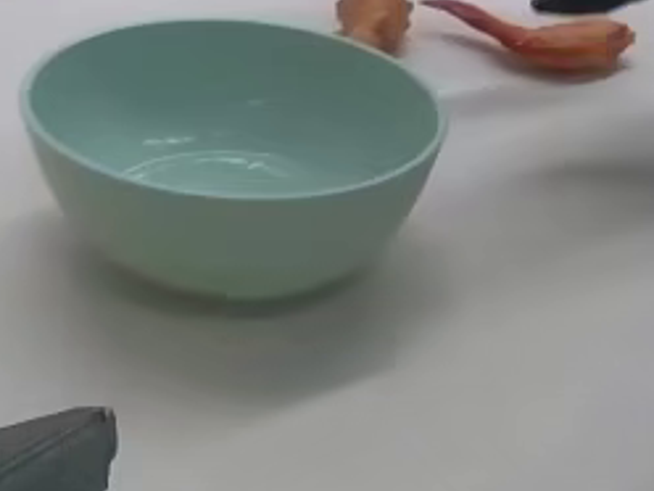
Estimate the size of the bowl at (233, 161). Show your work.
Physical size ≈ 11.4 cm
Opposite edges: (38, 161), (433, 161)
Apparent size = 433 − 38 = 395 px
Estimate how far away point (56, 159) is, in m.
0.28
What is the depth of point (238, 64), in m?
0.37
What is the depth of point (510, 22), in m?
0.56
